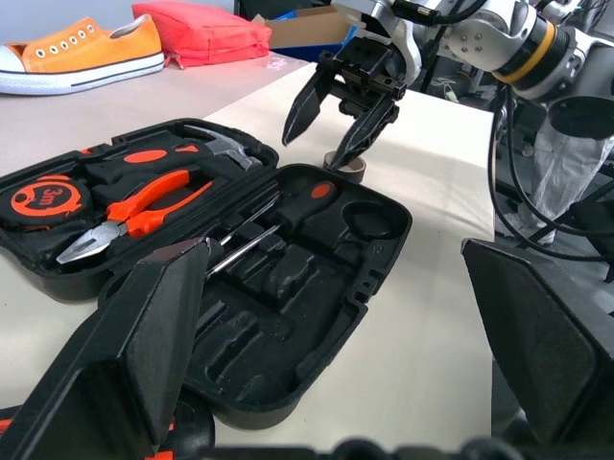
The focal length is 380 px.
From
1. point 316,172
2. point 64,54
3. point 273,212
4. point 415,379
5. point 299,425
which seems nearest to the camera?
point 299,425

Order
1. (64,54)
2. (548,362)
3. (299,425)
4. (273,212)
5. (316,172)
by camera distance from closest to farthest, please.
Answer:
1. (548,362)
2. (299,425)
3. (273,212)
4. (316,172)
5. (64,54)

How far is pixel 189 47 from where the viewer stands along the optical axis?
2.155 feet

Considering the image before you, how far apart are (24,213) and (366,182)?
1.045 feet

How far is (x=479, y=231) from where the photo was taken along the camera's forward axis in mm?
394

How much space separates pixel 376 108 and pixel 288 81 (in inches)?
15.91

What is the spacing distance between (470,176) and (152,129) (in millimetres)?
389

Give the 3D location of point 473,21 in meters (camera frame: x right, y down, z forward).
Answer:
(0.129, -0.163, 0.294)

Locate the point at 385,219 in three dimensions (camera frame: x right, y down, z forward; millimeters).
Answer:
(71, -9, 348)

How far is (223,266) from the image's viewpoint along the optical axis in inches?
10.33

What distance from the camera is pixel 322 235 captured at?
1.017 feet

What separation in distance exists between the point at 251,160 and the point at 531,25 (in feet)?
0.85

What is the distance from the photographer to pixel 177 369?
7.8 cm

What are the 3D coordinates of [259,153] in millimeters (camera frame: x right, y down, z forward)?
(-50, -80, 400)

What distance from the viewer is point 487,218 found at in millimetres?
420

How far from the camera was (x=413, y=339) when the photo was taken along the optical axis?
265mm

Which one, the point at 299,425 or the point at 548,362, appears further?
the point at 299,425

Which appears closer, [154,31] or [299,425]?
[299,425]

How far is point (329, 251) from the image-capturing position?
1.000 feet

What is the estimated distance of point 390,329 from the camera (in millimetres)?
269

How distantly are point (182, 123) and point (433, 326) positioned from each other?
0.33 metres
